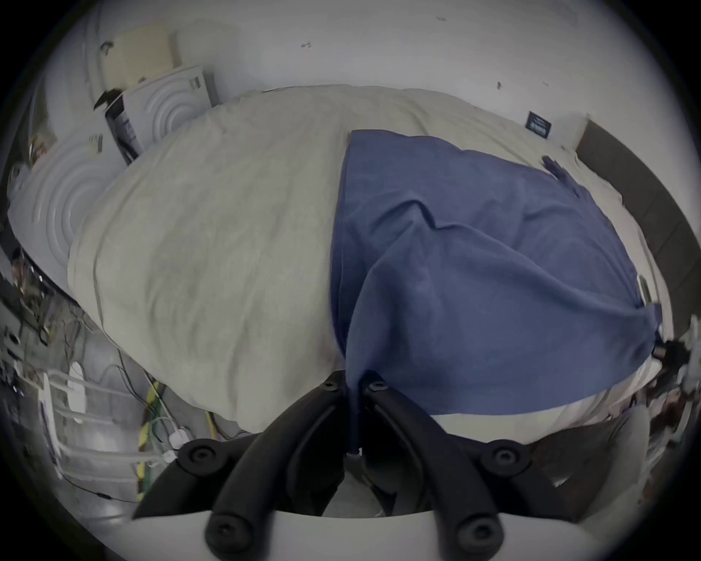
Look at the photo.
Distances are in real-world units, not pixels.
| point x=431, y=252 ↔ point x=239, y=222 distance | 0.176 m. |
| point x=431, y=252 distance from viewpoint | 0.169 m. |
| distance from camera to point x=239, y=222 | 0.173 m. |
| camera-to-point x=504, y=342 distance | 0.146 m. |
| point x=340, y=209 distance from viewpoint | 0.180 m. |
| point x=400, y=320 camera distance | 0.146 m. |
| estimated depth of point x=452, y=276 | 0.165 m. |
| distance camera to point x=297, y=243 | 0.164 m. |
